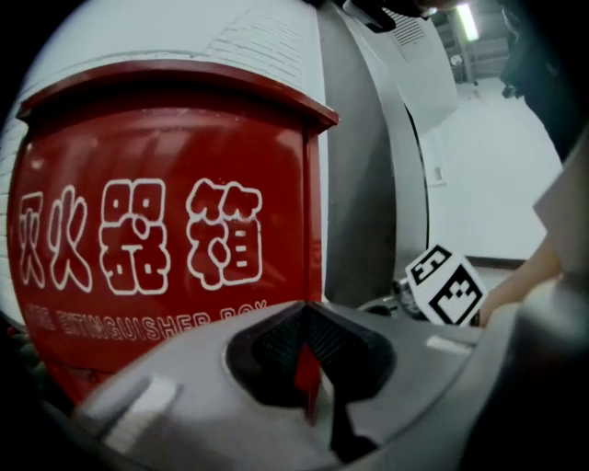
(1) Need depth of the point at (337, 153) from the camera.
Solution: ~371 mm
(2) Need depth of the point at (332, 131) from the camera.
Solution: ~379 mm
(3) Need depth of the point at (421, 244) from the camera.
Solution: ~353 mm
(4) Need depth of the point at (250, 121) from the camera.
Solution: ~90 mm
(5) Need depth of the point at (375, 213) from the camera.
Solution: ~295 mm
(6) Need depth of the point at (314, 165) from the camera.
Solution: ~121 mm
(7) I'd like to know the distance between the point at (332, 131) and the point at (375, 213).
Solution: ~305 mm
